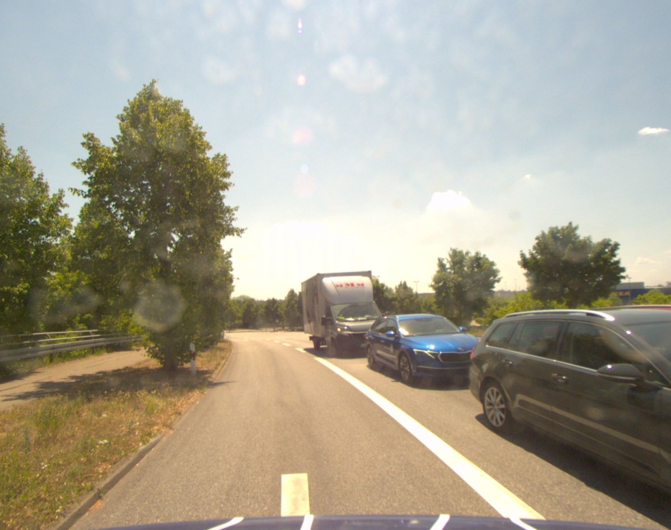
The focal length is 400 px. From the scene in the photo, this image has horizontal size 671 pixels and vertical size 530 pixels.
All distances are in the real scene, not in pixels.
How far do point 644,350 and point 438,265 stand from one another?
139ft

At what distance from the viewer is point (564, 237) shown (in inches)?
1321

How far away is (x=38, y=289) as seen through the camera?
11.1 metres

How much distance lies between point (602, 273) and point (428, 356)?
29.8 meters

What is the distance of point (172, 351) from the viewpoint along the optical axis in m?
10.7

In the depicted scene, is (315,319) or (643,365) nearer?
(643,365)

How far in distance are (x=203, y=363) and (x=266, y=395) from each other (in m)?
6.45

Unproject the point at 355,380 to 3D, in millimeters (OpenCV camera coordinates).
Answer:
(479, 2900, 9755)

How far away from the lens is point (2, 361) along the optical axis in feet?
34.1

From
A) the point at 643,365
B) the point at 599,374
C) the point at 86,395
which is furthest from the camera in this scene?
the point at 86,395

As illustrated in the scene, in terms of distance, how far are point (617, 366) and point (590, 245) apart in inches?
1242

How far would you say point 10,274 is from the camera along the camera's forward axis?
10612 millimetres

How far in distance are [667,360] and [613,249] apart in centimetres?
3424

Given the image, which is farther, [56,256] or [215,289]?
[215,289]

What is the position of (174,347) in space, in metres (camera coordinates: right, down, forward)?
(-4.47, 2.27, 10.54)

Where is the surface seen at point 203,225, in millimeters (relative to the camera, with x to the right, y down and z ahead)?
(-3875, -1115, 11617)

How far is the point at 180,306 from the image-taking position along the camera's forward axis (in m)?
11.4

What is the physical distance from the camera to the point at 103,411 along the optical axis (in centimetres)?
609

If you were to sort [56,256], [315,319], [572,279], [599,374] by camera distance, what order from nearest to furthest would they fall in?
[599,374]
[56,256]
[315,319]
[572,279]

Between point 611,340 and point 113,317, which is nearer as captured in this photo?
point 611,340

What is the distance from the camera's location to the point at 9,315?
12.2 m

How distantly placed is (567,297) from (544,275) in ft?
17.1

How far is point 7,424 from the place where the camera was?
535 cm
